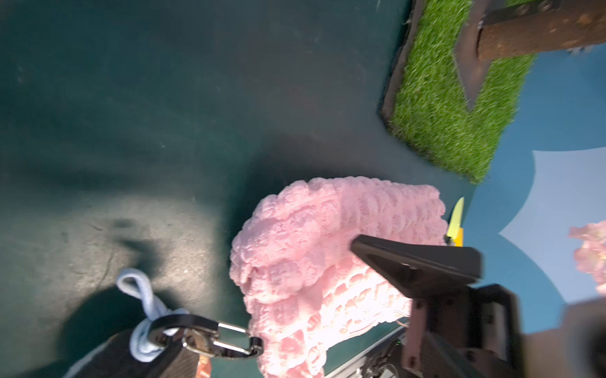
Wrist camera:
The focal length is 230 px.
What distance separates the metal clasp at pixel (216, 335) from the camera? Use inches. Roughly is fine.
4 inches
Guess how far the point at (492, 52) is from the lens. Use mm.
300 millimetres
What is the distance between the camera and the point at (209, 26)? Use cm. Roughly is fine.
13 centimetres
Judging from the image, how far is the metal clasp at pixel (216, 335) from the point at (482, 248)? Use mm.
745 millimetres
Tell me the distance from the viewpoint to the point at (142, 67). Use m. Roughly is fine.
0.12 metres
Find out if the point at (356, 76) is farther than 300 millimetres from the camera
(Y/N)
N
